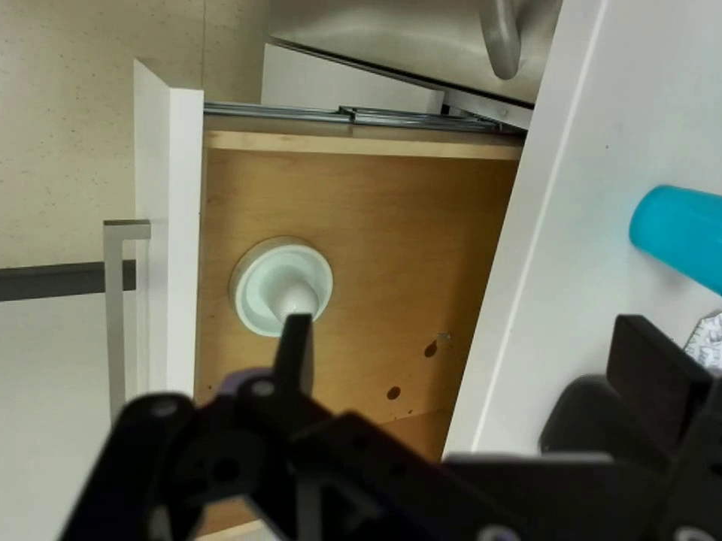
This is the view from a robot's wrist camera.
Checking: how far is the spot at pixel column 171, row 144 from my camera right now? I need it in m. The spot at pixel column 171, row 144 sits about 0.323 meters away.
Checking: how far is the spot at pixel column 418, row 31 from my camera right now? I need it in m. The spot at pixel column 418, row 31 sits about 0.628 meters away.
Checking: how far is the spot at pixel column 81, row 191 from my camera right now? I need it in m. The spot at pixel column 81, row 191 sits about 1.227 meters away.
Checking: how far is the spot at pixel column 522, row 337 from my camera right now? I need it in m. The spot at pixel column 522, row 337 sits about 0.507 meters away.
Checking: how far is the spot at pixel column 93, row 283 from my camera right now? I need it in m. The spot at pixel column 93, row 283 sits about 1.245 meters away.
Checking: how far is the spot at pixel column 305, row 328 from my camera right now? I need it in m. The spot at pixel column 305, row 328 sits about 0.146 meters away.
